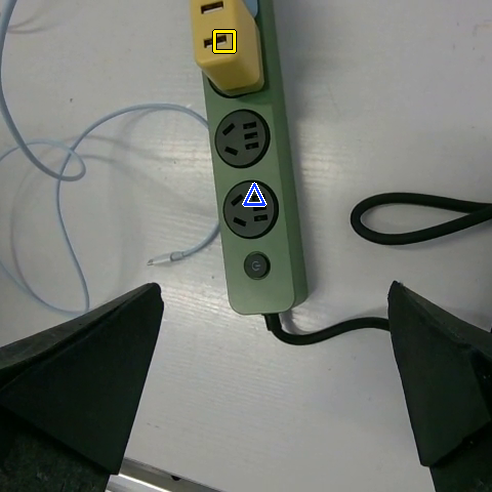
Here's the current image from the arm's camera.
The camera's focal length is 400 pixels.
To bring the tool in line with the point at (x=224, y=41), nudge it left.
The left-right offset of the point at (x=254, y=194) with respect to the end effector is 0.015 metres left.
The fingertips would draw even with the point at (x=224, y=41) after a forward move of 0.129 metres.
